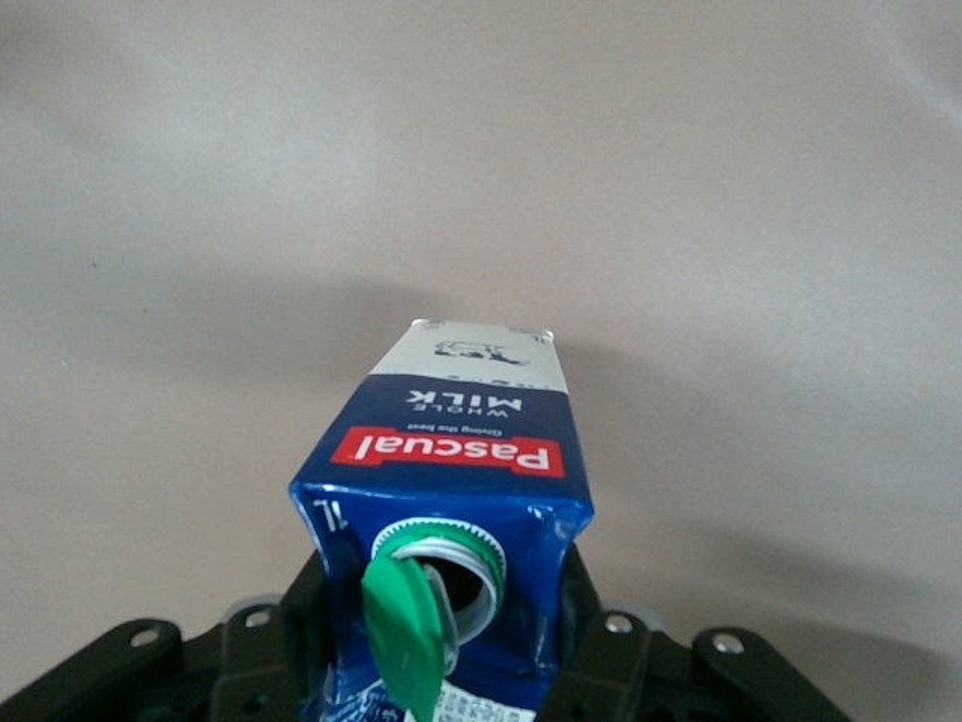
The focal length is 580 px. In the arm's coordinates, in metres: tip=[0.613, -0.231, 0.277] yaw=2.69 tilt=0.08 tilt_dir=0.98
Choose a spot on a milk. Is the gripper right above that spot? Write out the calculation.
Milk: pixel (451, 436)
Spot straight below the gripper: (449, 587)
Gap right in the picture: about 0.003 m
Gap up in the picture: about 0.047 m
Picture right, in the arm's axes = (cos(yaw), sin(yaw)) = (cos(2.69), sin(2.69)) = (-0.900, 0.436)
Picture up, in the arm's axes = (-sin(yaw), cos(yaw)) = (-0.436, -0.900)
Move = gap right * picture right + gap up * picture up = 0.003 * (-0.900, 0.436) + 0.047 * (-0.436, -0.900) = (-0.023, -0.041) m
New position = tip + move = (0.613, -0.231) + (-0.023, -0.041) = (0.590, -0.272) m
Length of the move = sqrt((-0.023)^2 + (-0.041)^2) = 0.047 m
Lined up (within 0.02 m)? 0.047 >= 0.02, so no
